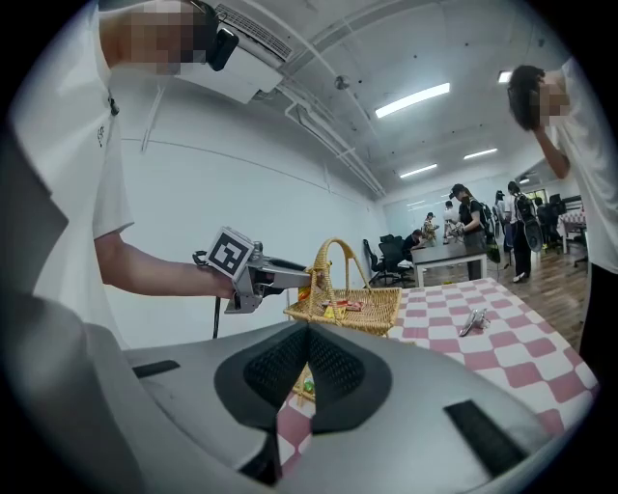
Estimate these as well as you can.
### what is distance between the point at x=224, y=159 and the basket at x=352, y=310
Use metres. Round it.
1.6

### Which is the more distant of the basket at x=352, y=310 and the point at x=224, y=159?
point at x=224, y=159

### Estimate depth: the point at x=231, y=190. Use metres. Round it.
1.2

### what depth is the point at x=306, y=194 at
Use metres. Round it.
2.0

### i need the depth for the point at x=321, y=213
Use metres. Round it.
2.2

